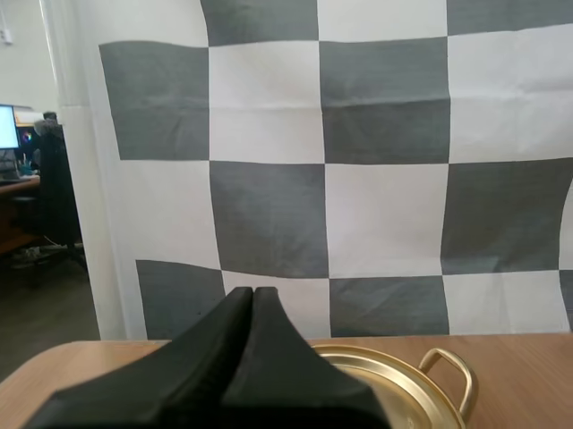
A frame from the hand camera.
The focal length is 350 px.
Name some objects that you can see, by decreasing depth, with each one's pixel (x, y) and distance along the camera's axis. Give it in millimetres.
computer monitor: [9, 139]; 3006 mm
wooden desk: [12, 238]; 2712 mm
black office chair: [52, 214]; 2690 mm
black and white checkered cloth: [389, 167]; 452 mm
wooden desk: [525, 381]; 370 mm
gold metal tray: [409, 399]; 273 mm

